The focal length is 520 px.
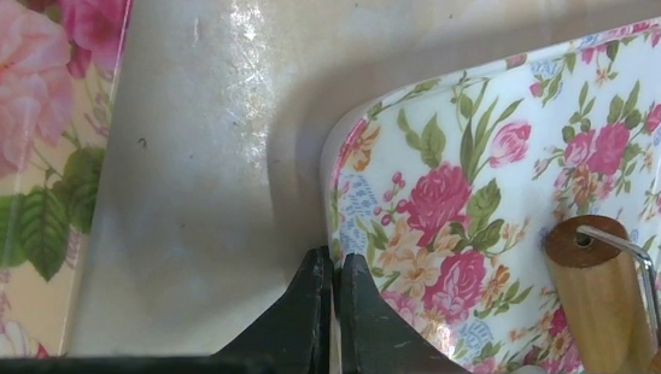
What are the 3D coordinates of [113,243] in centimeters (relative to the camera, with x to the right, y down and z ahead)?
(-4.9, 1.3, 11.9)

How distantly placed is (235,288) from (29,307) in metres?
0.051

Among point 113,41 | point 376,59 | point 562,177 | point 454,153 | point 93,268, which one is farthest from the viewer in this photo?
point 562,177

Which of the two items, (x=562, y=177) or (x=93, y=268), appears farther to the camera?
(x=562, y=177)

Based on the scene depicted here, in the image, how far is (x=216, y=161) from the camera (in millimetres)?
125

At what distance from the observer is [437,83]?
0.475 ft

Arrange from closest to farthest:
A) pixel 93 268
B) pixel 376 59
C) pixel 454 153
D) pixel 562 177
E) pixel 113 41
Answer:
1. pixel 113 41
2. pixel 93 268
3. pixel 376 59
4. pixel 454 153
5. pixel 562 177

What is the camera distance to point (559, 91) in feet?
0.589

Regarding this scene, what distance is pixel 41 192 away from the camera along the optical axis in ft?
0.326

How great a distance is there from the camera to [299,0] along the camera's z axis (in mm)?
122

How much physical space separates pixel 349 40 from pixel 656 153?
17.5 centimetres

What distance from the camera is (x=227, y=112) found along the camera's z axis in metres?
0.123

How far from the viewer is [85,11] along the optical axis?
0.297ft

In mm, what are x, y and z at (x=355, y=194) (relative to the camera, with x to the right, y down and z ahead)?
(7, 2, 148)

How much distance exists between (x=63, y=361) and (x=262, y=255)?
0.108 meters

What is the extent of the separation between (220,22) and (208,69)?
0.034ft

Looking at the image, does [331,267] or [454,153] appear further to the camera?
[454,153]

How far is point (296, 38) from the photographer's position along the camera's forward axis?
0.125m

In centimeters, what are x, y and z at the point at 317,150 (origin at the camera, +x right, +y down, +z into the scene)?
(-0.3, -1.0, 14.0)

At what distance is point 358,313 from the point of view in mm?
97

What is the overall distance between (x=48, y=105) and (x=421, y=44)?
0.095 meters

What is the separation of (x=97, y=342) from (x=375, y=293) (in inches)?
2.74

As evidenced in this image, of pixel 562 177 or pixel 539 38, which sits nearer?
pixel 539 38
